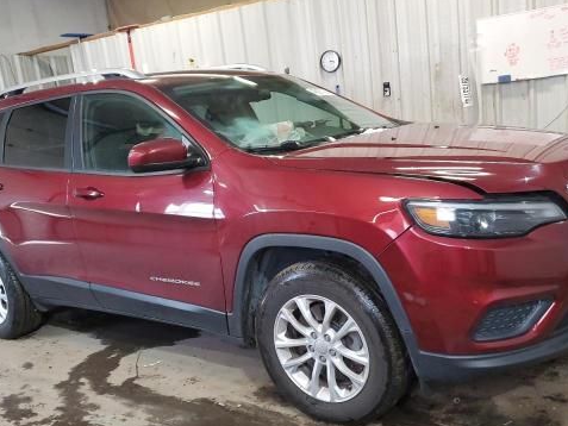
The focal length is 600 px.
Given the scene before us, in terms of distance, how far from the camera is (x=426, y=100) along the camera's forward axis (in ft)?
19.9

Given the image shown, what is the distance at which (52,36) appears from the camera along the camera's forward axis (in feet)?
31.1

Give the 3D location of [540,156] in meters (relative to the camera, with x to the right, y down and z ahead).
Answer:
(1.00, -0.22, 2.35)

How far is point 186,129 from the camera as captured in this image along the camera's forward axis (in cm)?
284

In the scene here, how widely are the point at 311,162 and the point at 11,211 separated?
6.97ft

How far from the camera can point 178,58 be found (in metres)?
7.54

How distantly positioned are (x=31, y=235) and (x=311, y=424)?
6.70 ft

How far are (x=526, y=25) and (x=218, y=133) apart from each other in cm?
380

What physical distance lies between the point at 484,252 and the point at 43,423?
2.22 m

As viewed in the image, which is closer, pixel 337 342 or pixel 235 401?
pixel 337 342

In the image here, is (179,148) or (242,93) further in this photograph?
(242,93)

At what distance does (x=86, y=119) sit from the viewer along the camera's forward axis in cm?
330

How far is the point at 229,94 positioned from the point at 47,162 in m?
1.17

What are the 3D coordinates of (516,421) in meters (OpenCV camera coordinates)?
(0.97, 0.87, 2.50)

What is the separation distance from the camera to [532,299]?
2.12 meters

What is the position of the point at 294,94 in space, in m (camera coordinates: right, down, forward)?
(0.06, -0.71, 3.59)

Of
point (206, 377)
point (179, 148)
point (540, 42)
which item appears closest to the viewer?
point (179, 148)

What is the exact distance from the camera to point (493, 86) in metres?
5.70

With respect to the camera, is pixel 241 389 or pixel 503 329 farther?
pixel 241 389

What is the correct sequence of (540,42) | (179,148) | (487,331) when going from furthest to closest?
(540,42) → (179,148) → (487,331)

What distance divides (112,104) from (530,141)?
82.3 inches

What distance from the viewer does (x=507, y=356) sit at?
7.10 feet

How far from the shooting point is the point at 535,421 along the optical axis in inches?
97.8
